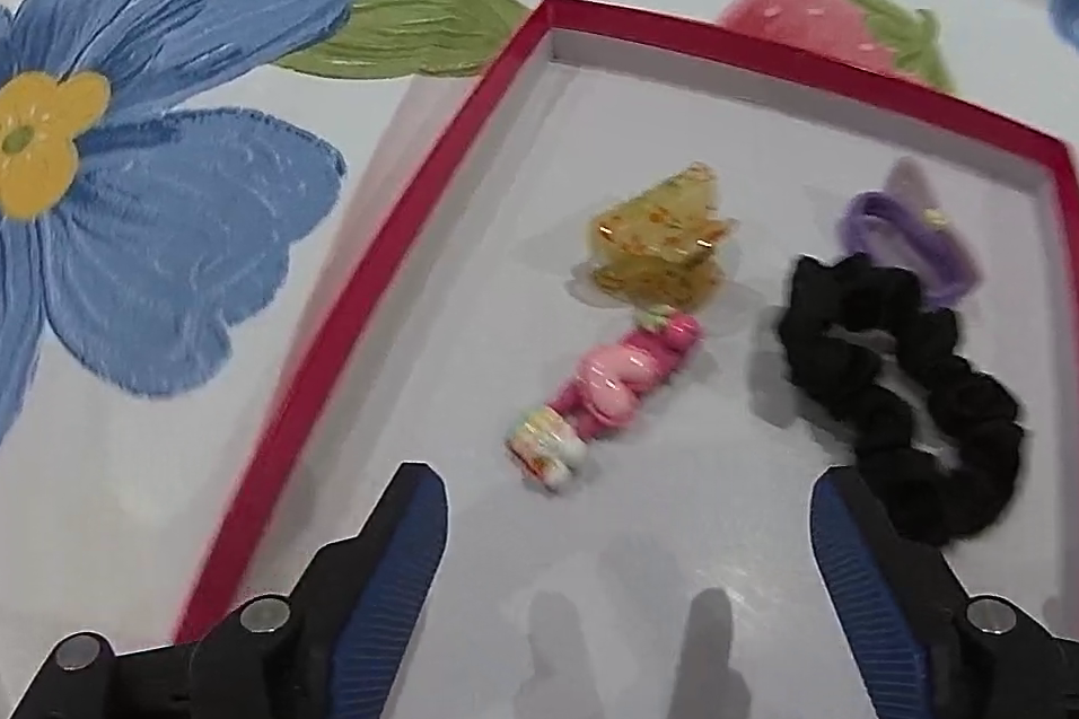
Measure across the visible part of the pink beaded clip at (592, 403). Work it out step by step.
Physical size ≈ 5.8 cm
Edge pixels: (526, 472), (681, 311)
Size in pixels = √((681 - 526)² + (472 - 311)²) = 223 px
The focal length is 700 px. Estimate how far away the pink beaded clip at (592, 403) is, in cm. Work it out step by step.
Distance = focal length × physical size / size in pixels = 700 × 5.8 / 223 = 18.2 cm
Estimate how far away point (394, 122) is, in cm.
21.7
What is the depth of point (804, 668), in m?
0.146
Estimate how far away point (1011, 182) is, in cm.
24.4
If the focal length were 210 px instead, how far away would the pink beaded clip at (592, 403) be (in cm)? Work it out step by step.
Distance = focal length × physical size / size in pixels = 210 × 5.8 / 223 = 5.5 cm
